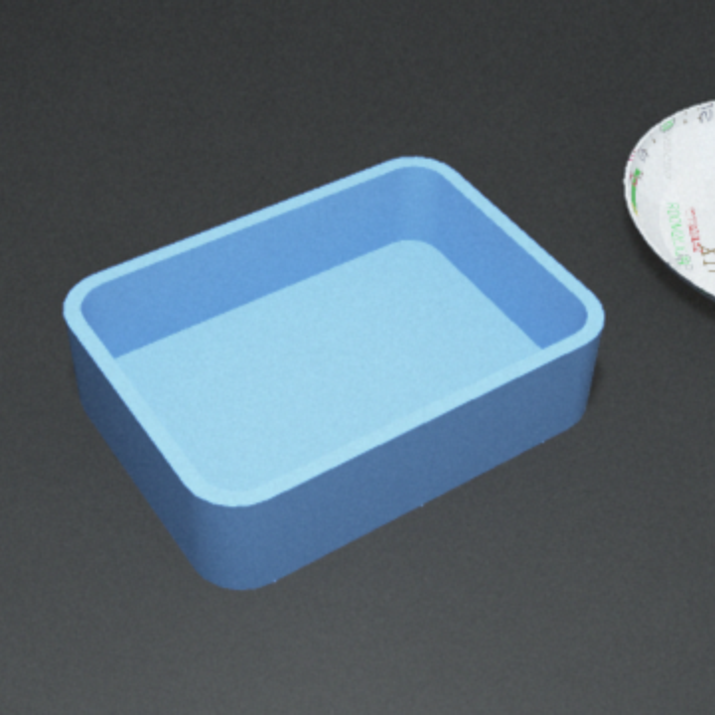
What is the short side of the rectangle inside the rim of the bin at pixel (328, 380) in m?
Approx. 0.12 m.
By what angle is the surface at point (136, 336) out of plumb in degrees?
Approx. 1 degree.
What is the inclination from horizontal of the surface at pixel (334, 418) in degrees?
Approx. 0 degrees.
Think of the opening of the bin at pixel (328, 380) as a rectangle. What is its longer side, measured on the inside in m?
Approx. 0.16 m.
